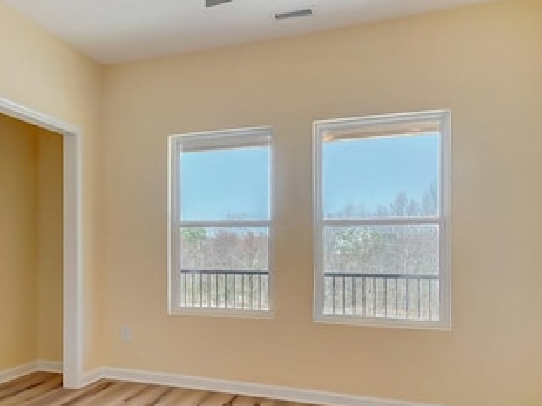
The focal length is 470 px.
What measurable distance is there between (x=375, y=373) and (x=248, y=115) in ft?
7.25

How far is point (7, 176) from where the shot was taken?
3.95 m

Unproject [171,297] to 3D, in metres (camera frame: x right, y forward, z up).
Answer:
(-0.89, 3.94, -0.83)

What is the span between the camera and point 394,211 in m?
3.64

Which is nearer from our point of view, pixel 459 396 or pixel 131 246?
pixel 459 396

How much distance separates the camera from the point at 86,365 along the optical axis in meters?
3.72

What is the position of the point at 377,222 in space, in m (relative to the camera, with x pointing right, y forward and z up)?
(0.74, 3.64, -0.16)

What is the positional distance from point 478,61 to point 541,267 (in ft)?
4.69

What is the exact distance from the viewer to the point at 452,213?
352 cm

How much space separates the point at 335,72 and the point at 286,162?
755mm

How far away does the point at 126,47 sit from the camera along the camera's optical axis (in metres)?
3.87

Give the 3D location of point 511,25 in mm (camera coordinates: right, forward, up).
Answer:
(1523, 3552, 1149)

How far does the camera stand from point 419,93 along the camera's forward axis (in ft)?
11.9

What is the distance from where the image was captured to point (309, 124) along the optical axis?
3.77 m

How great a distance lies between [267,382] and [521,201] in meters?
2.19

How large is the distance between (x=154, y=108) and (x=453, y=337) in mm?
2959

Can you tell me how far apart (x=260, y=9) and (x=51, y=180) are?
2492 mm

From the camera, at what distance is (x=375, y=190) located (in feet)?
12.1

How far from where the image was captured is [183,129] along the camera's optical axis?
4.01 metres
